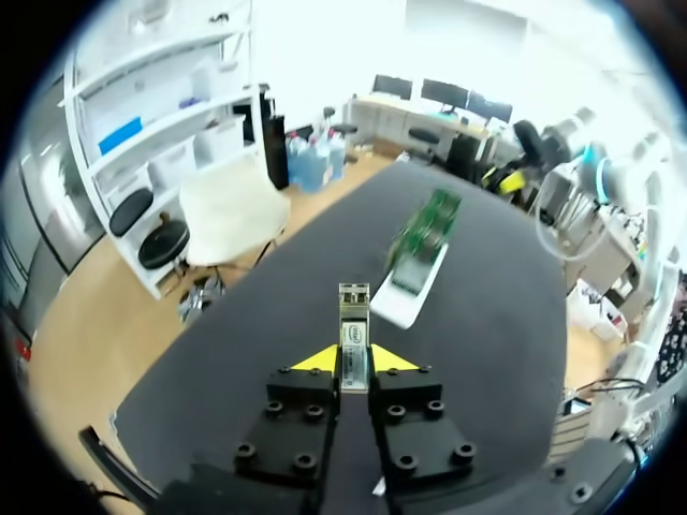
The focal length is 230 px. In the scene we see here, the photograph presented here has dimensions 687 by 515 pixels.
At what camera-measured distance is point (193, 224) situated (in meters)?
0.915

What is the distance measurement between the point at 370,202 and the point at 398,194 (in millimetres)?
99

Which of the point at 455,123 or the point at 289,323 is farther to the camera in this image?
the point at 455,123

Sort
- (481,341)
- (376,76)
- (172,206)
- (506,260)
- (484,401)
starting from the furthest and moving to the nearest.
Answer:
(376,76)
(172,206)
(506,260)
(481,341)
(484,401)

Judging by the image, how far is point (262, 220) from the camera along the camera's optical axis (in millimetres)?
1099

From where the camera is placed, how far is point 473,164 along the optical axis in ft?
6.594

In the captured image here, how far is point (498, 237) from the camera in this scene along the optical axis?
1.757ft

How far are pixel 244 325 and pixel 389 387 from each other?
32.7 cm

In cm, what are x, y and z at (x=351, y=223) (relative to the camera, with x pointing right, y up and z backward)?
(-0.5, 9.0, -51.9)

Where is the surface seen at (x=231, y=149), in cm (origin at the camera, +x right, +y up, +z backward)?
(-78.2, 72.0, -115.7)

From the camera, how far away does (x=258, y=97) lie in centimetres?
107.3

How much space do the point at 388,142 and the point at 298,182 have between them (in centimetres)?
198.3

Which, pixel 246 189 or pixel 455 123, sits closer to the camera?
pixel 246 189

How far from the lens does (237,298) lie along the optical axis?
0.361 meters

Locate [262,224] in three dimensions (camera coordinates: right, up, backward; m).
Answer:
(-0.473, 0.195, -1.093)

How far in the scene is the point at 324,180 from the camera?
198.3cm

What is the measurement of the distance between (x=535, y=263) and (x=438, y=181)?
0.425 m

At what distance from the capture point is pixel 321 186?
197.5 cm

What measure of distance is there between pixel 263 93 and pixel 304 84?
2.232 feet

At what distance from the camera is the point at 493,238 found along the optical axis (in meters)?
0.529

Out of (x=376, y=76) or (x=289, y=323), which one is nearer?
(x=289, y=323)

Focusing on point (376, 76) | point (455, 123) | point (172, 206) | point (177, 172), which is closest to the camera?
point (177, 172)

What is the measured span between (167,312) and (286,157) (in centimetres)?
159.6
